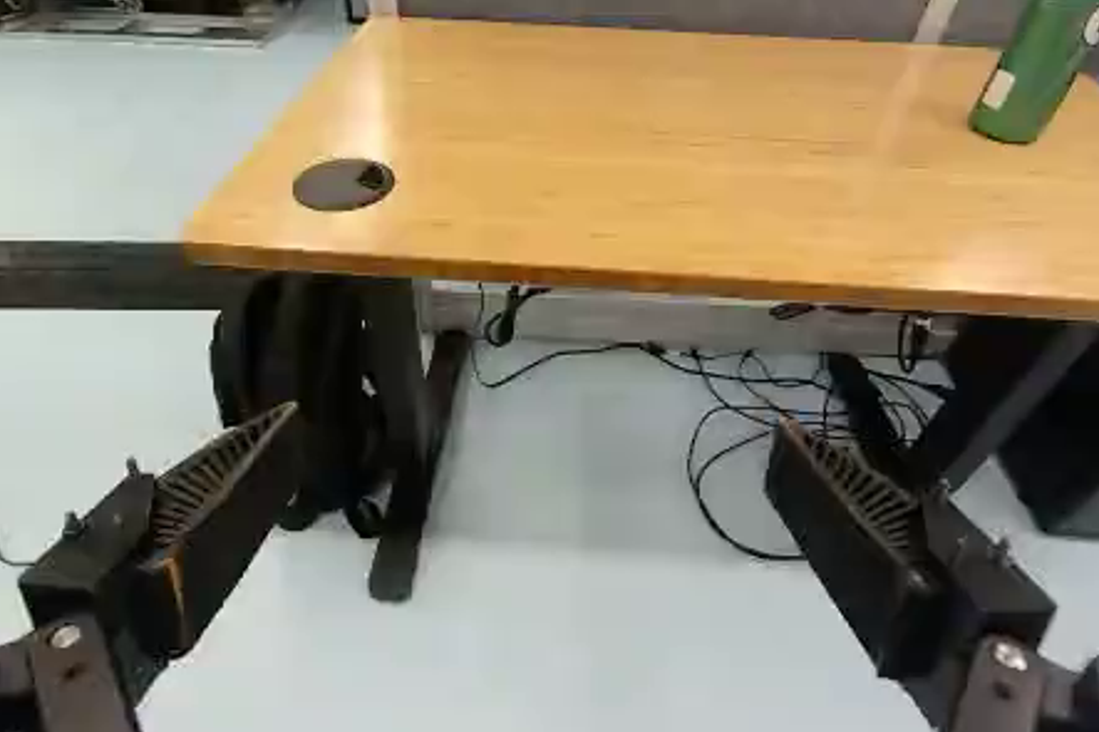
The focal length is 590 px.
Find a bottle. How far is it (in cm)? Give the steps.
Position in the image: (1055, 43)
Endpoints: (1022, 10), (1093, 47)
Size in the image = √((1093 - 1022)² + (47 - 10)²) = 80 px
Real size ≈ 7.4 cm
Depth = focal length × real size / size in the image = 590 × 7.4 / 80 = 54.6 cm
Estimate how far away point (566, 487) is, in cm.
109.6
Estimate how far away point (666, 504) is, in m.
1.068
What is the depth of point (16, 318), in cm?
141.8
